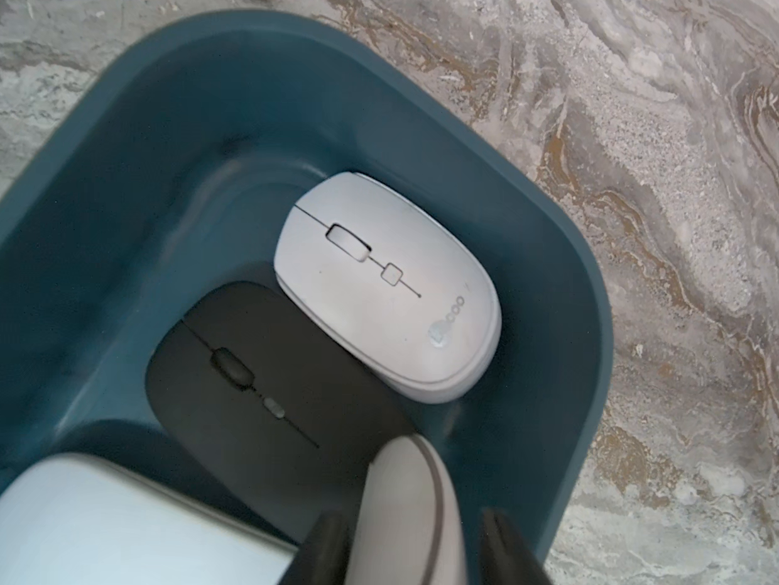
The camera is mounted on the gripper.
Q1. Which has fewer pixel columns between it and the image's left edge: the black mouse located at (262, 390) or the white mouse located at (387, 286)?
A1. the black mouse

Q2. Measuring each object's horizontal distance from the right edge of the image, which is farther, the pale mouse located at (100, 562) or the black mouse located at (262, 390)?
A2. the pale mouse

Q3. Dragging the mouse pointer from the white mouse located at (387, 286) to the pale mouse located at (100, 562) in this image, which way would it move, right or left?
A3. left

